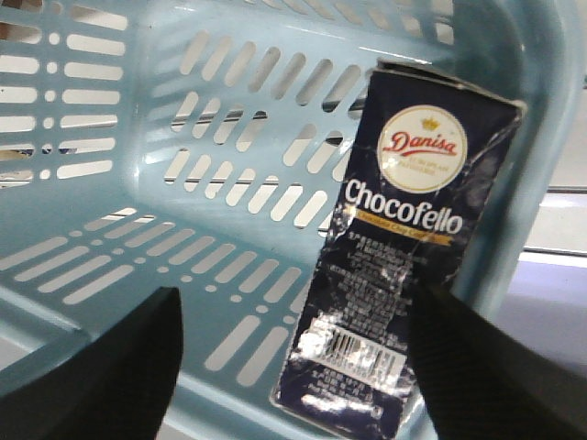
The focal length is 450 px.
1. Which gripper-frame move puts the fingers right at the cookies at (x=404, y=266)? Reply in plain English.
The displacement from the fingertips to the cookies at (x=404, y=266) in the end-effector frame is 3.1cm right, 0.9cm up and 1.1cm forward.
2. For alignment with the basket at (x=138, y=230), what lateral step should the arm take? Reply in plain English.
To line the gripper up with the basket at (x=138, y=230), it needs to move 10.4cm left.
